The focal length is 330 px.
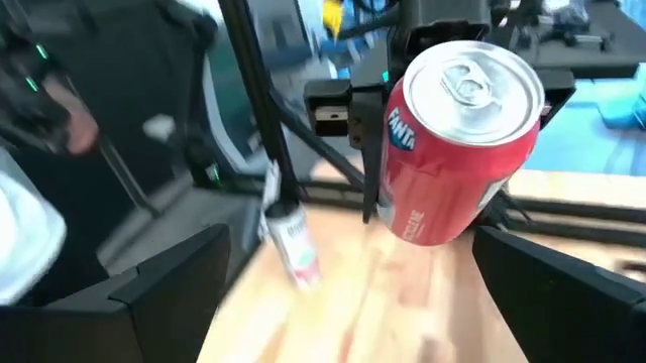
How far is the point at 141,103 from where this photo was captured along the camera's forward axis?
220.6 centimetres

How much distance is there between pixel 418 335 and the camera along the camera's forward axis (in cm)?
44.9

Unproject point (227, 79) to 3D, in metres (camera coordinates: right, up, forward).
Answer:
(-0.451, 0.453, 1.441)

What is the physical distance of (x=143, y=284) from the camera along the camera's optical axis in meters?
0.065

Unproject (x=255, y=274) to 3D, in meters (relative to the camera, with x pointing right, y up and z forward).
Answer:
(-0.132, -0.166, 0.582)

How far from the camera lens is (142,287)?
0.064m

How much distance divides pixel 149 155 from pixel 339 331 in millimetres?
2311

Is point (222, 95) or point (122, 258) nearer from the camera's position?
point (222, 95)

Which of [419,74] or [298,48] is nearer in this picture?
[419,74]

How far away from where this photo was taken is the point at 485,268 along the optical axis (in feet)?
0.330

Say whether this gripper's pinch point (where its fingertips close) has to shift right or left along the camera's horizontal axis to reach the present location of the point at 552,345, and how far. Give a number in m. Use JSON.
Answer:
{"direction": "right", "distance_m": 0.041}

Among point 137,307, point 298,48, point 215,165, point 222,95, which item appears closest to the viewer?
point 137,307

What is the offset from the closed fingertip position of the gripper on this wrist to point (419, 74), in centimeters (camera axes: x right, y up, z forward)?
(2.7, 6.3, 2.6)

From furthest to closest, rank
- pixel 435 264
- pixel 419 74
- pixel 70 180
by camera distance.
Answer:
pixel 70 180 > pixel 435 264 > pixel 419 74

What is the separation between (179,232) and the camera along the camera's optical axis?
210.5 centimetres

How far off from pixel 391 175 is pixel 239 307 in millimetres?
464

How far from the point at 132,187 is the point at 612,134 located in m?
3.170

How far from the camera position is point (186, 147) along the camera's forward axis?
2.519 feet

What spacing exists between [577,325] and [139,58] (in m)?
2.567

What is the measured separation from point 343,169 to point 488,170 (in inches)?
19.51

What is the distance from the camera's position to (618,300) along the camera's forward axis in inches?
2.39

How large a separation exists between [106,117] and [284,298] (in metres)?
2.078

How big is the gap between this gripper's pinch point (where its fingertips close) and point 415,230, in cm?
7.7

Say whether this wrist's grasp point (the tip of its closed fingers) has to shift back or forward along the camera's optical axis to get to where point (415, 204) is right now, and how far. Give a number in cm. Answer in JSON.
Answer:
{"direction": "forward", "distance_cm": 4.8}

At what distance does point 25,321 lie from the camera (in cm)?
4.1

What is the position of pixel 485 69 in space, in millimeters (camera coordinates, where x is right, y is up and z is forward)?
(65, 47, 136)

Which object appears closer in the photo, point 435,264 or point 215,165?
point 435,264
